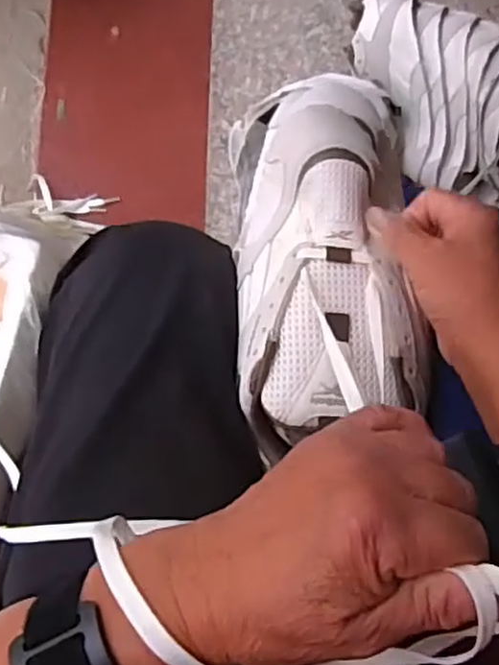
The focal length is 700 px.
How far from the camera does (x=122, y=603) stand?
25.0 centimetres

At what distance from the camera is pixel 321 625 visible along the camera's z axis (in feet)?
0.745

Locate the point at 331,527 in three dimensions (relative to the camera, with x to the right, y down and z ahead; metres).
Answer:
(0.027, 0.065, 0.228)

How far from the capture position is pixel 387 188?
1.605ft

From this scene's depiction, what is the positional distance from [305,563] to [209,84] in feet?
2.752

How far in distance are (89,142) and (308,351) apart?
0.618 meters

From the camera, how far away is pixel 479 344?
0.368m

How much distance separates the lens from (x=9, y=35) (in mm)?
967

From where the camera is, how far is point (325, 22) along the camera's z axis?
3.284ft

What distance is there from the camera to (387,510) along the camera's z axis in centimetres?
23.1

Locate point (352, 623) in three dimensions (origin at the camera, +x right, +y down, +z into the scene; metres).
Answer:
(0.035, 0.098, 0.229)

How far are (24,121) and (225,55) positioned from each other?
279mm

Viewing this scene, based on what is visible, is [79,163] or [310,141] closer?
[310,141]

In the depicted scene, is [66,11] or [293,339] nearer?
[293,339]

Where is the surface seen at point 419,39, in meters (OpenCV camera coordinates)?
(0.204, -0.345, 0.854)

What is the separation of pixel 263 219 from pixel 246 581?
0.297 meters

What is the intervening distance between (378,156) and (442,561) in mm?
317

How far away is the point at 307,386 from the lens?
0.412 metres

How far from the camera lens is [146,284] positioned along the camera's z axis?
454 millimetres

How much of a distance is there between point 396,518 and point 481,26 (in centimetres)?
79.3
